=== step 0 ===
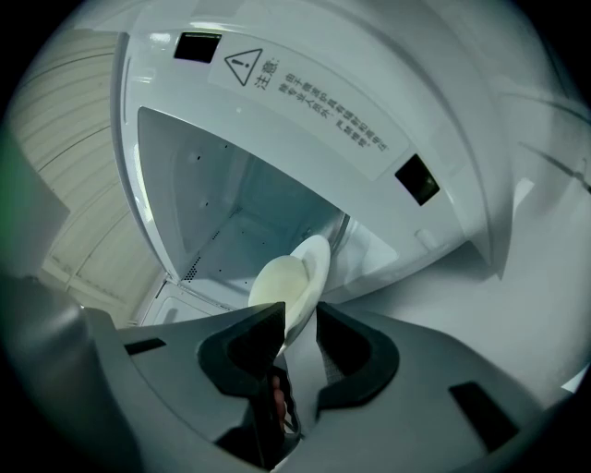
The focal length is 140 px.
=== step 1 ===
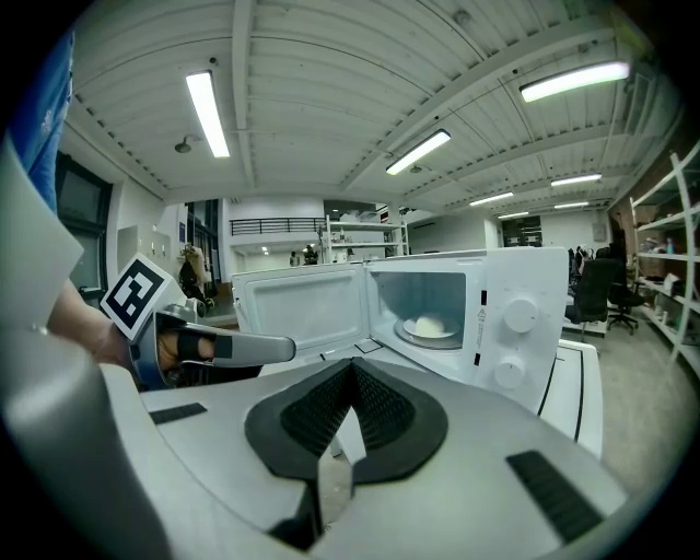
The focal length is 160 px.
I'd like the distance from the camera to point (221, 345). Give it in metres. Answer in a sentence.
The camera is separated from point (221, 345) by 0.111 m.
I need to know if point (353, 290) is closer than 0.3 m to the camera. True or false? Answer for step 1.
False.
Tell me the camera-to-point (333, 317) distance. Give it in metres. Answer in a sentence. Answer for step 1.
Measured from the camera, point (333, 317) is 0.460 m away.
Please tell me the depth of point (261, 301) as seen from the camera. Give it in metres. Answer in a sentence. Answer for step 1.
Seen from the camera, point (261, 301) lies at a depth of 0.391 m.
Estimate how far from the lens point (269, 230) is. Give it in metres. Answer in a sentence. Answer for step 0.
Along the camera's viewing axis, point (269, 230) is 0.426 m out.
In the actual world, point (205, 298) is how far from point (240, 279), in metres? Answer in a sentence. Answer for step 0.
Taking depth into account, point (205, 298) and point (240, 279) are 0.088 m apart.
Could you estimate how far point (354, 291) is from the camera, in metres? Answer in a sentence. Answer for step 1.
From where the picture was taken, point (354, 291) is about 0.473 m away.
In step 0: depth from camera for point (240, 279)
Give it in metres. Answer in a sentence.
The estimated depth of point (240, 279) from the camera is 0.302 m.
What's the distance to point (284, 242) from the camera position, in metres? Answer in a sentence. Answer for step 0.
The depth of point (284, 242) is 0.432 m.
